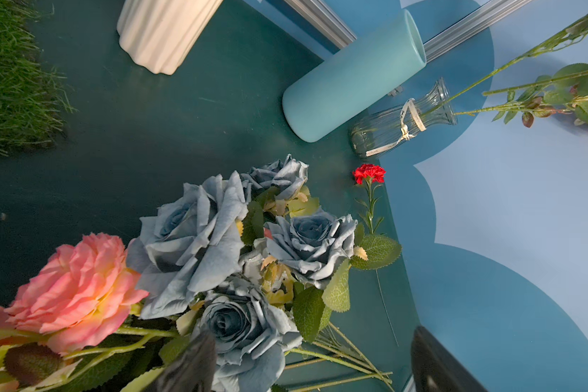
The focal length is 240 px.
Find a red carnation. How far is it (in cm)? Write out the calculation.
Location: (374, 171)
Opposite edges: (353, 174), (385, 172)
Apparent size = √((385 − 353)² + (174 − 172)²) = 32 px
True size ≈ 6.8 cm
Distance from the camera = focal length × true size / apparent size = 240 × 6.8 / 32 = 51.0 cm
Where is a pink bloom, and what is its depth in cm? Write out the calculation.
Location: (74, 302)
Opposite edges: (47, 263), (116, 329)
Apparent size = √((116 − 47)² + (329 − 263)²) = 95 px
True size ≈ 5.1 cm
Distance from the camera = focal length × true size / apparent size = 240 × 5.1 / 95 = 12.9 cm
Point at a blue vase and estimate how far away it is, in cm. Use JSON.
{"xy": [338, 89], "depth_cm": 33.8}
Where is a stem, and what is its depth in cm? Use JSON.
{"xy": [362, 377], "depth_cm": 39.1}
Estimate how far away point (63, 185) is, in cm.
18.0
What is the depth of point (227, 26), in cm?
34.2
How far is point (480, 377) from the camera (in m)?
0.58
